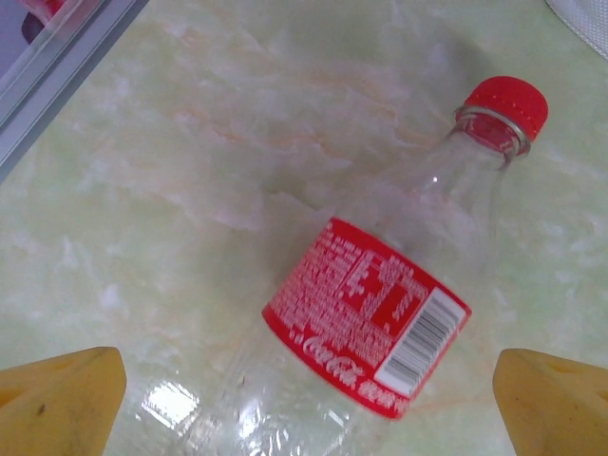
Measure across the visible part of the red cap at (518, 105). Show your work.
Actual span ≈ 2.8 cm
Endpoints: (479, 85), (545, 120)
Span in the image = √((545 - 479)² + (120 - 85)²) = 75 px
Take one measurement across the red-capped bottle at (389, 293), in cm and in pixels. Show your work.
Actual span ≈ 5.7 cm
Endpoints: (313, 243), (454, 337)
Span in the image = √((454 - 313)² + (337 - 243)²) = 169 px
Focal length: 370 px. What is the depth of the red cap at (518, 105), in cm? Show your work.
Distance from the camera = focal length × actual span / span in the image = 370 × 2.8 / 75 = 13.8 cm
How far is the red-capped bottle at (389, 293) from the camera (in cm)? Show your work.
Distance from the camera = focal length × actual span / span in the image = 370 × 5.7 / 169 = 12.5 cm
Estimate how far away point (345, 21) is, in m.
0.184
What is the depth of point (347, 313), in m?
0.116
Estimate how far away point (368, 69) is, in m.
0.182
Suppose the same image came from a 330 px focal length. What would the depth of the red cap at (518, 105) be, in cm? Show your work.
Distance from the camera = focal length × actual span / span in the image = 330 × 2.8 / 75 = 12.3 cm
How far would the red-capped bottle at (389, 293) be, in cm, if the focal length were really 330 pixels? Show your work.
Distance from the camera = focal length × actual span / span in the image = 330 × 5.7 / 169 = 11.1 cm
